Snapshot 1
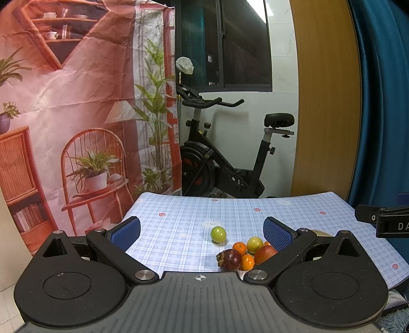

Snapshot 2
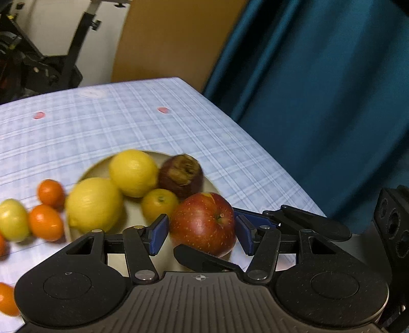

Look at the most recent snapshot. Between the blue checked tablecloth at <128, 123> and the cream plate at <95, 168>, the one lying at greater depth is the blue checked tablecloth.
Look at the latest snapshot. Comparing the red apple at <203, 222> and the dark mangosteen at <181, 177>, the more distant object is the dark mangosteen.
